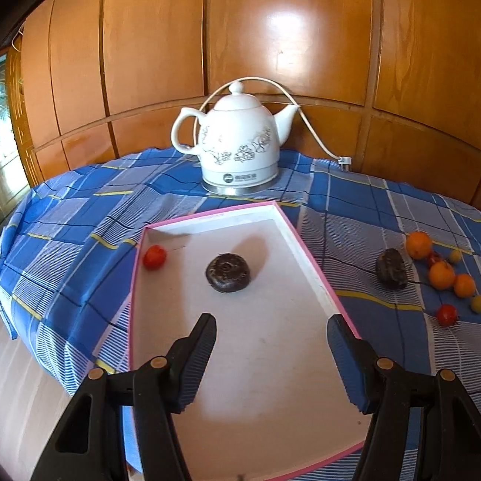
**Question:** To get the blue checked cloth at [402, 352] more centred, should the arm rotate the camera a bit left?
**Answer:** no

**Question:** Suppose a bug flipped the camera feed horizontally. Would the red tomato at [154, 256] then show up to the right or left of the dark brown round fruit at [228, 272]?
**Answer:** right

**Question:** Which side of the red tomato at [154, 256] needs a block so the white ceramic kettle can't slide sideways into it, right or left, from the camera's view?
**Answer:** right

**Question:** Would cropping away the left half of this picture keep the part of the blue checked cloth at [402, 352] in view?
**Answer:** yes

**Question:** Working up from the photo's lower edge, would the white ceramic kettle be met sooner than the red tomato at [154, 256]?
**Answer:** no

